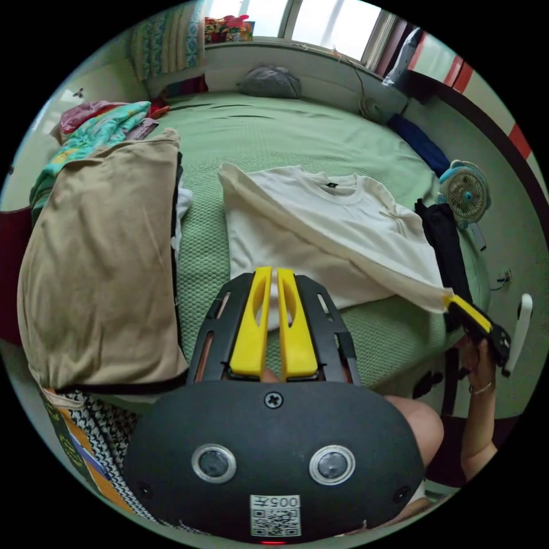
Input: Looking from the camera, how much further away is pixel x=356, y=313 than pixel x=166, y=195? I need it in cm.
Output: Depth difference is 9.3 centimeters.
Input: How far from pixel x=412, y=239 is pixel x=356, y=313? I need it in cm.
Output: Close to 26.5 centimeters.
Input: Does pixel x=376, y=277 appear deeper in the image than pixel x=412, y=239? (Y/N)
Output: N
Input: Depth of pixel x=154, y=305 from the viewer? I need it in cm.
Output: Estimated at 15.5 centimeters.
